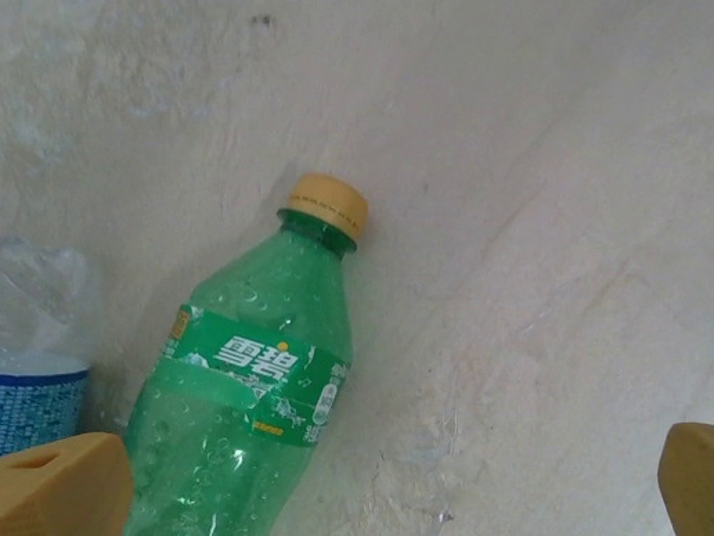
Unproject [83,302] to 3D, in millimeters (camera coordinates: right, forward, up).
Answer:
(-102, 206, -13)

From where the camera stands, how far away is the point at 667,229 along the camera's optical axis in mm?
197

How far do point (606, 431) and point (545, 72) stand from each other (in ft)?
0.463

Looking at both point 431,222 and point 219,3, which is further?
point 219,3

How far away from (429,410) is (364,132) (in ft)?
0.377

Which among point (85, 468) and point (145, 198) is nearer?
point (85, 468)

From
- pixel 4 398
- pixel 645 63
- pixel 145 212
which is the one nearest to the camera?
pixel 4 398

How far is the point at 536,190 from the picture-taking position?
0.208 metres

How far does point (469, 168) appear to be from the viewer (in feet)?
0.702

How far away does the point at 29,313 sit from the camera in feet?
0.626

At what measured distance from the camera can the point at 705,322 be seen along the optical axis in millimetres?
191

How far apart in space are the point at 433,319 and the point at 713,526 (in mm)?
136

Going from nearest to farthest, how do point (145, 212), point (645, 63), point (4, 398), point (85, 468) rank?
1. point (85, 468)
2. point (4, 398)
3. point (645, 63)
4. point (145, 212)

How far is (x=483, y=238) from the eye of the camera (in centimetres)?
21.0

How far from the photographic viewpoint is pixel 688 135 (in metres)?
0.199

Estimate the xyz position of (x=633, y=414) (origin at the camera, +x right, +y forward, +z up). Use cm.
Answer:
(10.1, 19.2, -5.4)

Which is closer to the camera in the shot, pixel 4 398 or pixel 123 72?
pixel 4 398

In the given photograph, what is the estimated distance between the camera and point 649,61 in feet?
0.673

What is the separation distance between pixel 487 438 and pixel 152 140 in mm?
189

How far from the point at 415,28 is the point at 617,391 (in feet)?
0.546

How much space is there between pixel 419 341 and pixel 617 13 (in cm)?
15.5

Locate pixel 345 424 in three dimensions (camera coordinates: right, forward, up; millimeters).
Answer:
(-4, 211, -61)

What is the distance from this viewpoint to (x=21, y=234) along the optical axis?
24.8 centimetres
